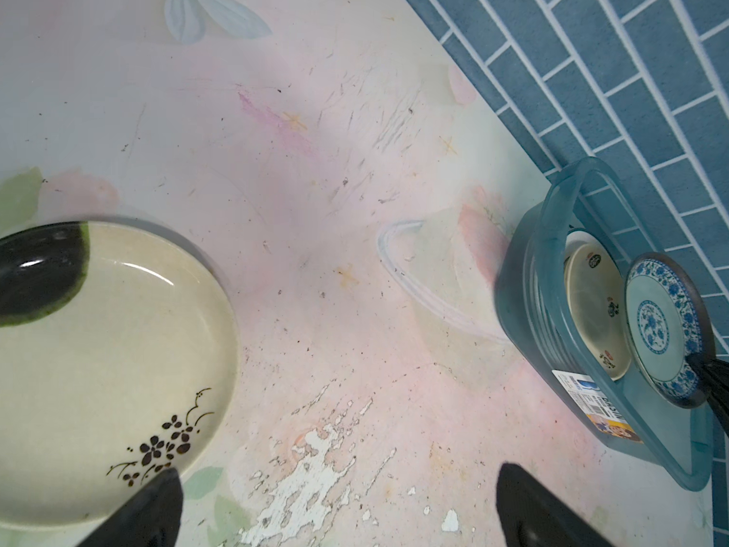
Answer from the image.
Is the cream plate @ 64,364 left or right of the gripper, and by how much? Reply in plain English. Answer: Measured sideways from the fingers, the position of the cream plate @ 64,364 is 154 millimetres left.
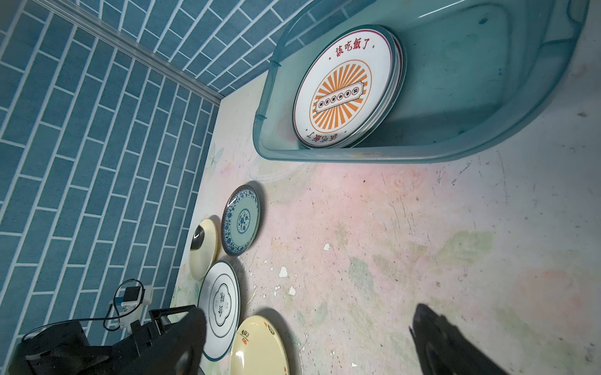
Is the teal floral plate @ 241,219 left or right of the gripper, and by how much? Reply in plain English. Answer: Measured sideways from the fingers, the position of the teal floral plate @ 241,219 is 146 millimetres left.
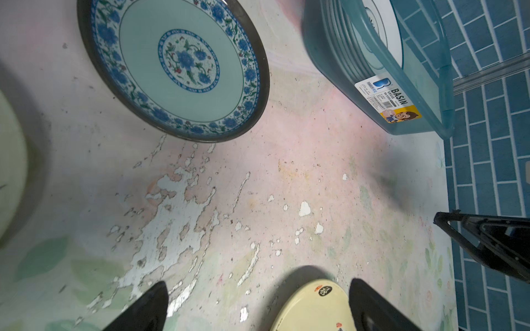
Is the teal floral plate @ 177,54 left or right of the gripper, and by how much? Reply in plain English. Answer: Measured sideways from the fingers, the position of the teal floral plate @ 177,54 is 73 millimetres left.
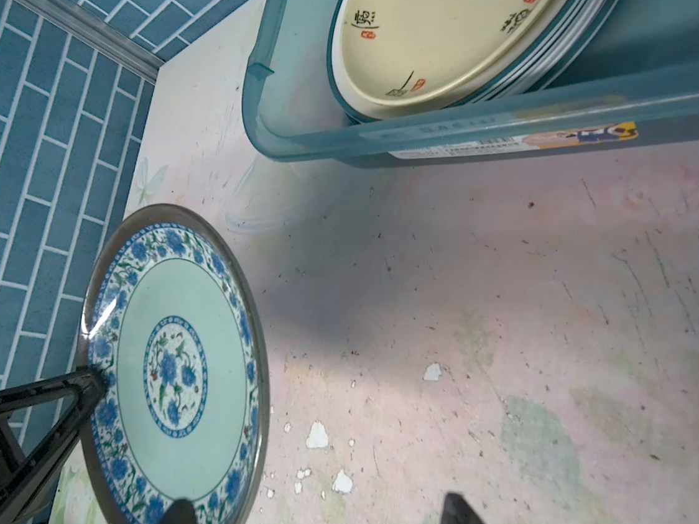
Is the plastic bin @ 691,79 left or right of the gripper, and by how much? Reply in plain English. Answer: Measured sideways from the fingers, the position of the plastic bin @ 691,79 is 118 millimetres right.
